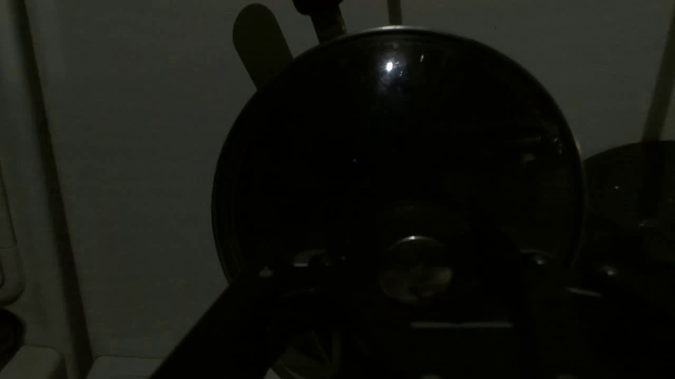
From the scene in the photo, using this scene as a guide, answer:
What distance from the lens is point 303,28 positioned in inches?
11.28

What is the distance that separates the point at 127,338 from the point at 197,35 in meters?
0.305

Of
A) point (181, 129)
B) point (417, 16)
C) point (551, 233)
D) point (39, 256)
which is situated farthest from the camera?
point (39, 256)

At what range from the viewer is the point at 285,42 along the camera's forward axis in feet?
0.953

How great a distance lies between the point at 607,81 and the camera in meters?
0.296

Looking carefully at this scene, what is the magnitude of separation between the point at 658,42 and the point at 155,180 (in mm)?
409

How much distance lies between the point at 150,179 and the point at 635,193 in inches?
15.99

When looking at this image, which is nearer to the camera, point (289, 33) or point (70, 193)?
point (289, 33)

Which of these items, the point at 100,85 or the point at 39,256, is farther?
the point at 39,256

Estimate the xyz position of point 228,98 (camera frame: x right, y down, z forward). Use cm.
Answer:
(-8.8, -7.3, 30.7)

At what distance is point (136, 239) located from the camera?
1.159 feet

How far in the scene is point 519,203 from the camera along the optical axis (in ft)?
0.639

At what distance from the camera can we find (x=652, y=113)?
0.303 meters

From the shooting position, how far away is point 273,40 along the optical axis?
0.290 metres

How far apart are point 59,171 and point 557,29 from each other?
41.7 centimetres

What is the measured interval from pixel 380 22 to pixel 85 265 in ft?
1.124

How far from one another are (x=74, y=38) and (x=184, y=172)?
0.420ft

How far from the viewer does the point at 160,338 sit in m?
0.390

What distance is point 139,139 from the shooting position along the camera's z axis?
32.1 cm

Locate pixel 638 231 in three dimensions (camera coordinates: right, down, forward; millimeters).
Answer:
(251, 34, 325)

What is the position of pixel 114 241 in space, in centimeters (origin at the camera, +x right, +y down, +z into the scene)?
(-20.6, 4.6, 35.5)

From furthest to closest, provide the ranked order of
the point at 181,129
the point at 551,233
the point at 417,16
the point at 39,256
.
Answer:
the point at 39,256, the point at 181,129, the point at 417,16, the point at 551,233

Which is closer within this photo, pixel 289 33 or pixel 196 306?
pixel 289 33
